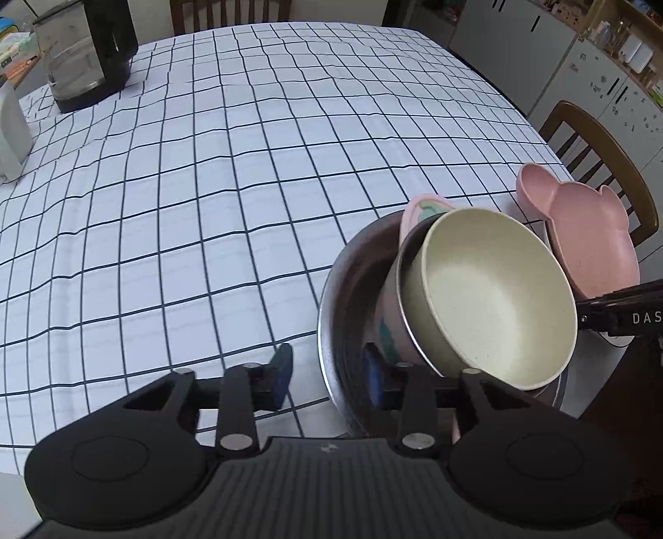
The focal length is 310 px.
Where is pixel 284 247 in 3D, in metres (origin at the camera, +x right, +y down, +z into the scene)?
(-0.035, -0.023, 0.247)

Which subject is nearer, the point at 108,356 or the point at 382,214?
the point at 108,356

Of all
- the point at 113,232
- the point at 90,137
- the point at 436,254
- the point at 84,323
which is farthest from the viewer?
the point at 90,137

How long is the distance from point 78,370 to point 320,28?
0.676 metres

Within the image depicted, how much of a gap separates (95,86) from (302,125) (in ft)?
1.067

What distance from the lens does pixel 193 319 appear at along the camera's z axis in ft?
0.690

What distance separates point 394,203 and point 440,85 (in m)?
0.320

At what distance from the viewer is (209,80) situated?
345 mm

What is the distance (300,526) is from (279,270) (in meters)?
0.208

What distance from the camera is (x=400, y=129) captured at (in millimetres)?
344

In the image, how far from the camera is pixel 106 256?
21.9 cm

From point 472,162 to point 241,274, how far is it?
11.98 inches

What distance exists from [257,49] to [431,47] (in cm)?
39.2

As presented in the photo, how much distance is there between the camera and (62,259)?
0.208m

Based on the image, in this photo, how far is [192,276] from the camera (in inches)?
8.85

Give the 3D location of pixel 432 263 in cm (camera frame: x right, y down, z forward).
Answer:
(5.8, -0.7, 16.6)

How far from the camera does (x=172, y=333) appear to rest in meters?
0.203

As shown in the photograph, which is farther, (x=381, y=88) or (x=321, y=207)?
(x=381, y=88)

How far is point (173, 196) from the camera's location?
0.254 metres

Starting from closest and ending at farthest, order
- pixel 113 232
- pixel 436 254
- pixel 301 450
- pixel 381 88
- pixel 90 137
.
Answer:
1. pixel 301 450
2. pixel 436 254
3. pixel 113 232
4. pixel 90 137
5. pixel 381 88

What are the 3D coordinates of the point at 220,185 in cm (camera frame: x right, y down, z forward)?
(-9.9, -8.3, 26.6)

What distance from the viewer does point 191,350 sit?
0.658 feet
